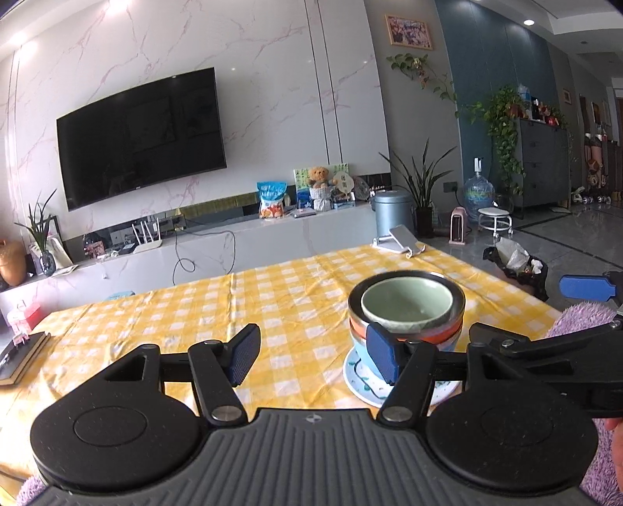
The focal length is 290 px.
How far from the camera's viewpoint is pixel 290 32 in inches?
63.72

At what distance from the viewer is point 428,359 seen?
84 mm

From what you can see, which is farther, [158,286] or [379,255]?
[158,286]

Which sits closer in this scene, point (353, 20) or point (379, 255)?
point (379, 255)

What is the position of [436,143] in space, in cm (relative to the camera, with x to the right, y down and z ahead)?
(104.2, -97.7, 215.1)

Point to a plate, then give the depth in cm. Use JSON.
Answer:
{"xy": [362, 383], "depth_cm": 31.0}

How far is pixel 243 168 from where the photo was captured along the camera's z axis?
1.855 meters

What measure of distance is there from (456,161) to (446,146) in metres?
0.179

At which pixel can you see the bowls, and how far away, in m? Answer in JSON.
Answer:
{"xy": [407, 311], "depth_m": 0.317}

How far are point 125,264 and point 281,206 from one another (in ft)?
3.629

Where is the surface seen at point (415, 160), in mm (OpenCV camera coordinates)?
(828, -800, 2145)

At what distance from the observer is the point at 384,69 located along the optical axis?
186.7cm

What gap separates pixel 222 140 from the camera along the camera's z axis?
1.760 meters

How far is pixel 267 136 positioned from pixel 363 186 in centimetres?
76.9

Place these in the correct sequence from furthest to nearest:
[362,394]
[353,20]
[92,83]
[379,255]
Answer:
1. [353,20]
2. [92,83]
3. [379,255]
4. [362,394]

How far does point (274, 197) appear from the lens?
75.37 inches

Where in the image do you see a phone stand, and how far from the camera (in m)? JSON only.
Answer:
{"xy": [397, 239], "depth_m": 0.718}

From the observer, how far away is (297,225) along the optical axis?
1813 millimetres

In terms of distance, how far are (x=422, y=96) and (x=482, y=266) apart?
1469 millimetres

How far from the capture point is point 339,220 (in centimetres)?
187.2
